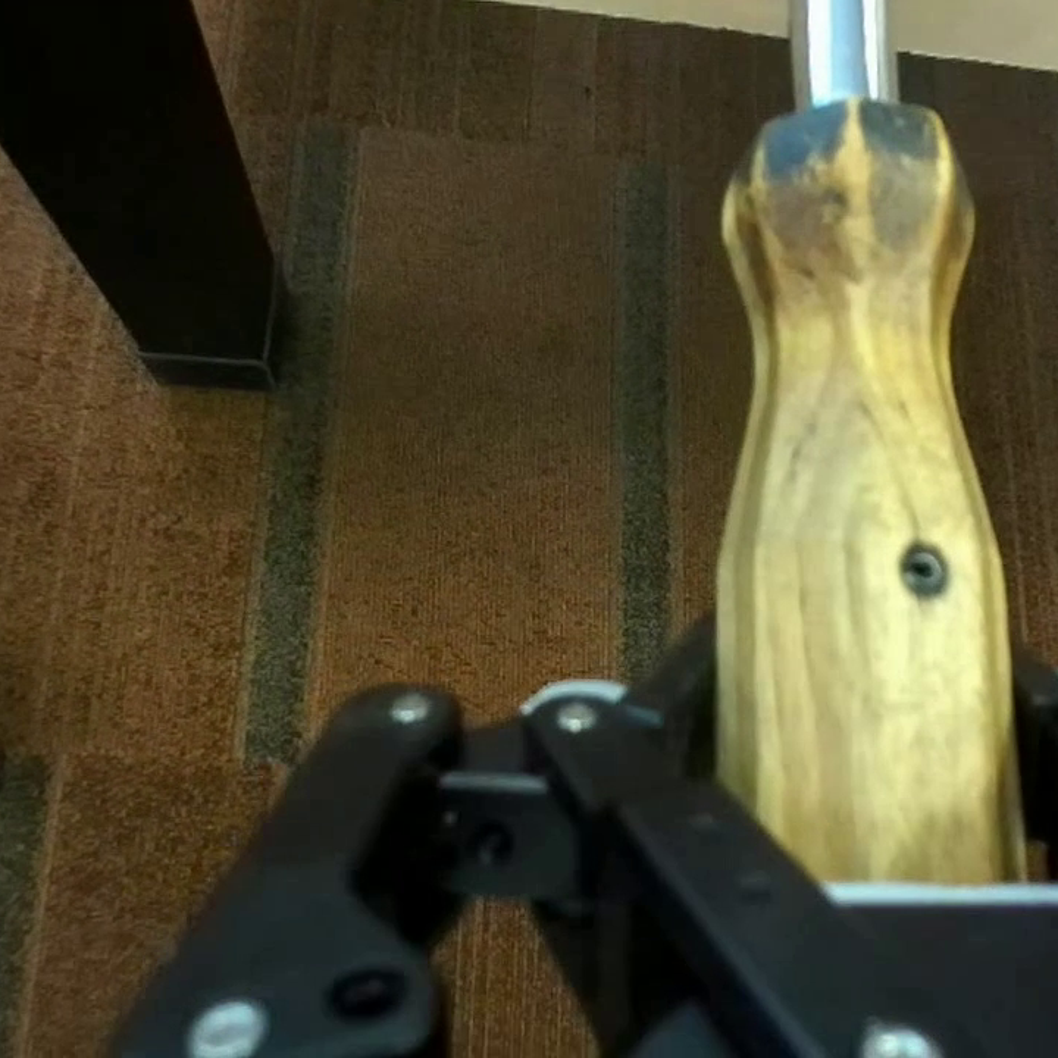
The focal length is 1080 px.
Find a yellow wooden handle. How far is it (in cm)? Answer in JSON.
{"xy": [850, 632], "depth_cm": 13.0}
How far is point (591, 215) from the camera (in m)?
1.108
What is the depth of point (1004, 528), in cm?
108.0
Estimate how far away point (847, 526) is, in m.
0.134
